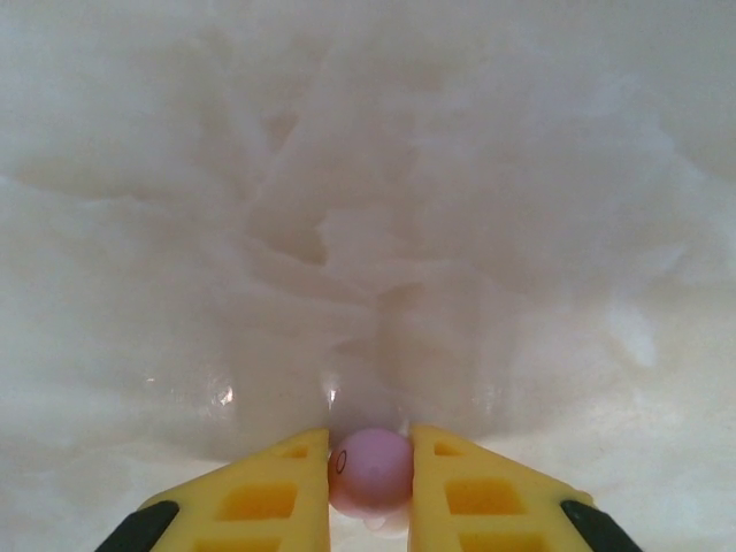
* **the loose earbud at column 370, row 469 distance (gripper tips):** 1.2 centimetres
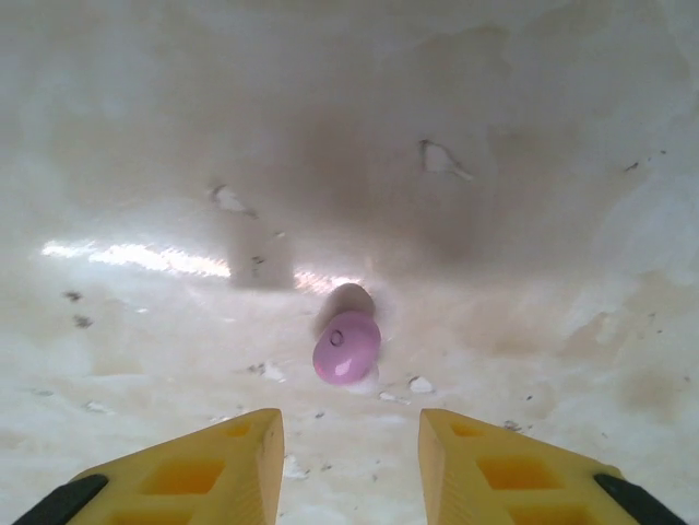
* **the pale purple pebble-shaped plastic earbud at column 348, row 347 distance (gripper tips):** 2.4 centimetres
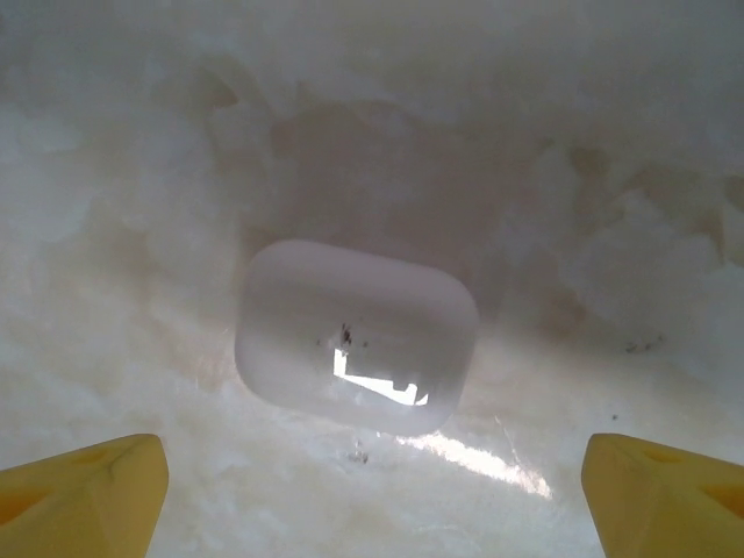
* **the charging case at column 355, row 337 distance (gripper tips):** 2.7 centimetres
